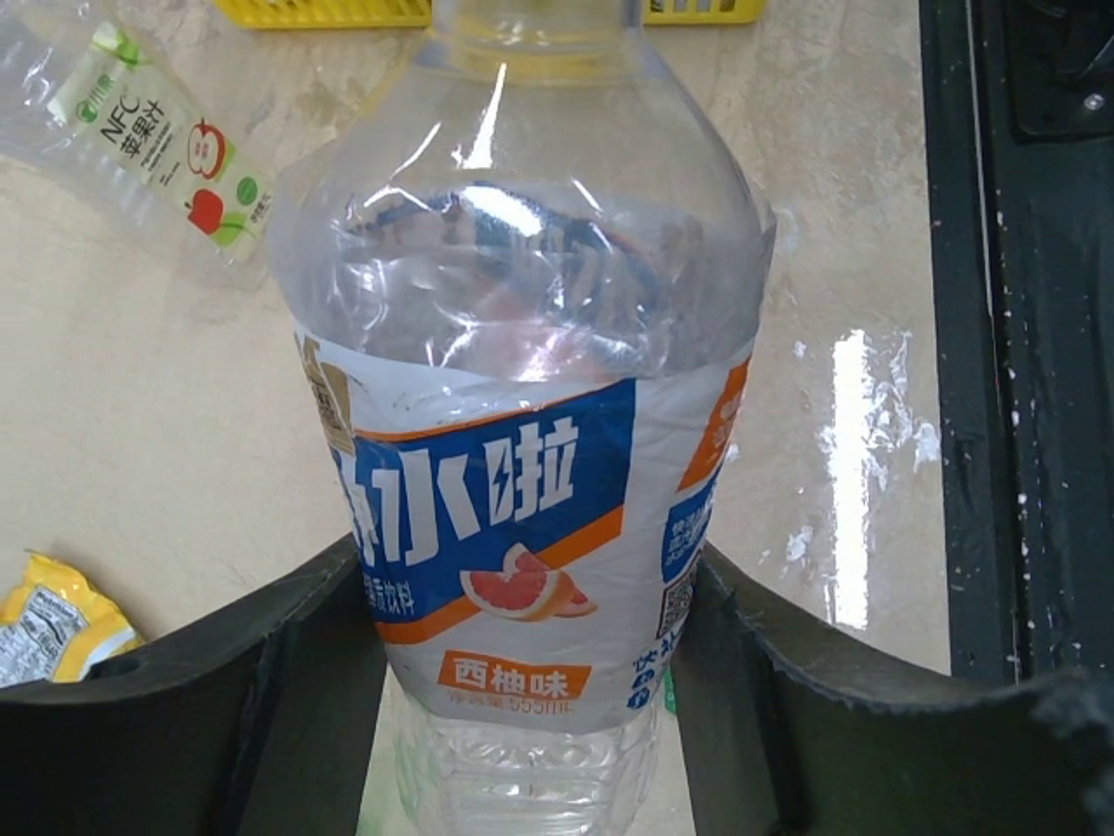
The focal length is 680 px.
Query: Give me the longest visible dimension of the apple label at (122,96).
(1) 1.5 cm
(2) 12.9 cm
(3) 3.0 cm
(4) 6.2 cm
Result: (2) 12.9 cm
